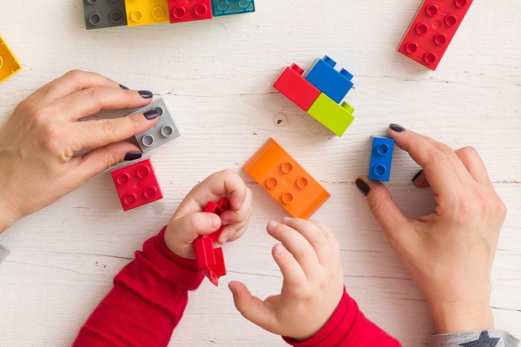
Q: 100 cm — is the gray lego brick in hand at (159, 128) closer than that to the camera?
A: yep
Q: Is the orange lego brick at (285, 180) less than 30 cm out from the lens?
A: nope
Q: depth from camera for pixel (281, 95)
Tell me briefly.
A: Depth: 66.4 cm.
